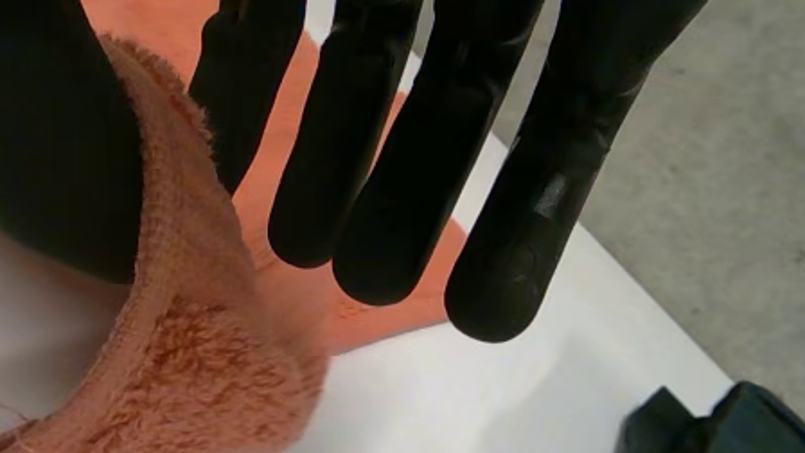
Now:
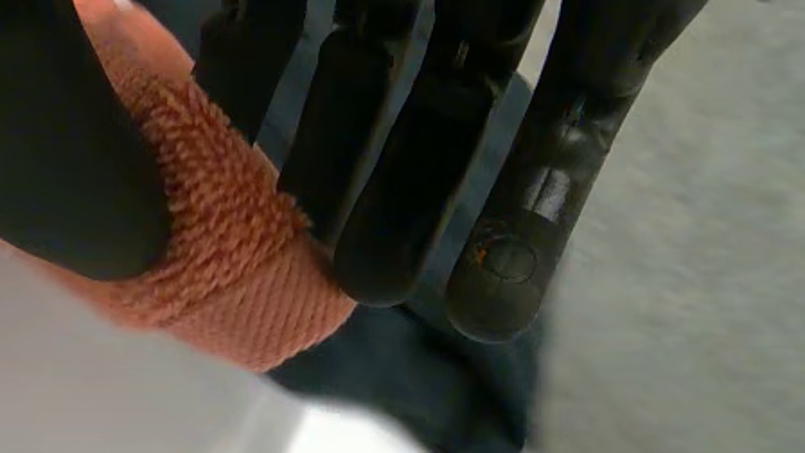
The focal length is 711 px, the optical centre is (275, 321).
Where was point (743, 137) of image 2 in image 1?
out of view
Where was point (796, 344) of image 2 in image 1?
out of view
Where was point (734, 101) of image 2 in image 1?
out of view
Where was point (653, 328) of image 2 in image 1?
out of view
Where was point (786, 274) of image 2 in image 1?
out of view
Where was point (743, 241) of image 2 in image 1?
out of view
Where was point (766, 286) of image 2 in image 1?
out of view
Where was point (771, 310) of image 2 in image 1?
out of view
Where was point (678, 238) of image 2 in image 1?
out of view
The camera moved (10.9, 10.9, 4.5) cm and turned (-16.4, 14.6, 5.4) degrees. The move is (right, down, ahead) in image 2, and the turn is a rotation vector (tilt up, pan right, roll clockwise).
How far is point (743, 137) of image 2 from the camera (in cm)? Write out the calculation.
In image 1: out of view, so can't triangulate
Depth by eye ≈ 60.0 cm
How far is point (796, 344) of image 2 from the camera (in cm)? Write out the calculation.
In image 1: out of view, so can't triangulate
Depth by eye ≈ 67.9 cm
